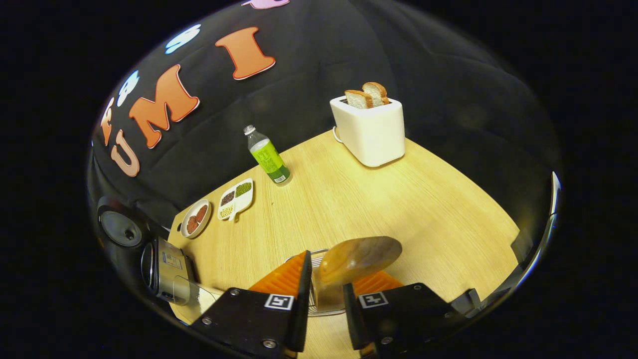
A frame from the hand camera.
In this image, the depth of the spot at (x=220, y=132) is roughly 52.1 centimetres.
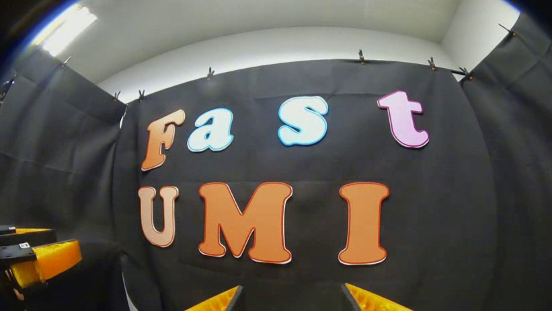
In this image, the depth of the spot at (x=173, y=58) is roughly 130.1 centimetres.
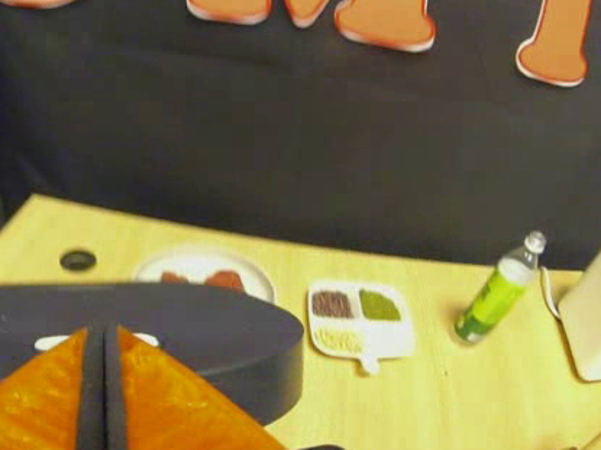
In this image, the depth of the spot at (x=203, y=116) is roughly 68.4 centimetres.
